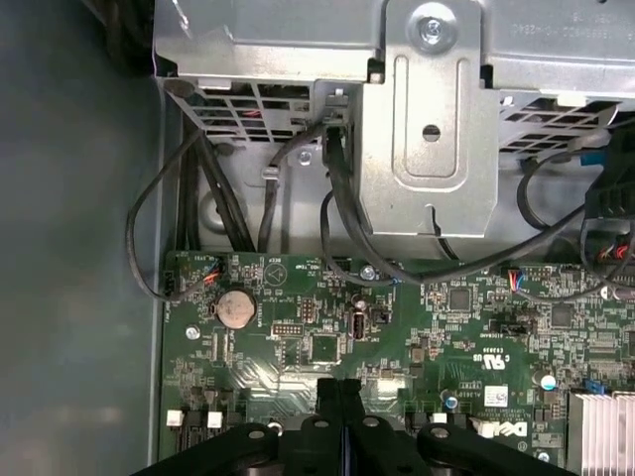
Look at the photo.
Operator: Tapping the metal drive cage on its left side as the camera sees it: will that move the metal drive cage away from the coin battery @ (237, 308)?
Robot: yes
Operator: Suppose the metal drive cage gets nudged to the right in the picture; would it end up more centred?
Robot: no
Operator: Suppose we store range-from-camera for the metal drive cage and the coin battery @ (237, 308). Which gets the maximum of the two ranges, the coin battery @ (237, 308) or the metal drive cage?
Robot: the coin battery
